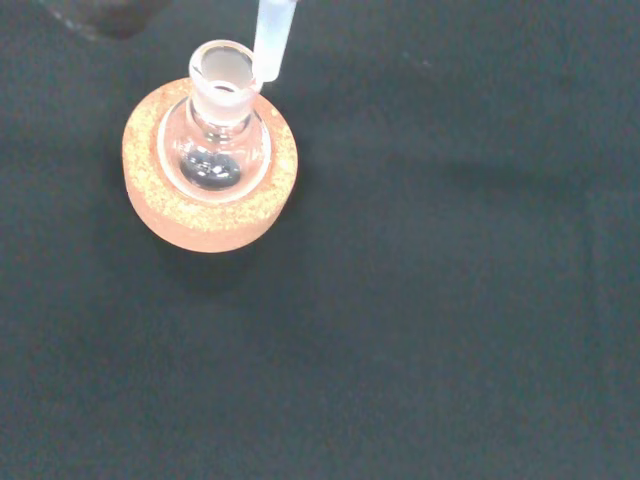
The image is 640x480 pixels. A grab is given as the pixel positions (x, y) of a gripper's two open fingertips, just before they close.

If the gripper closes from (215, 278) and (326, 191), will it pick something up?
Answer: No

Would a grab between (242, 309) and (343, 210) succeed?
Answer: No

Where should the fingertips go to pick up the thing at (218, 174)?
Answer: [[126, 97], [327, 102]]

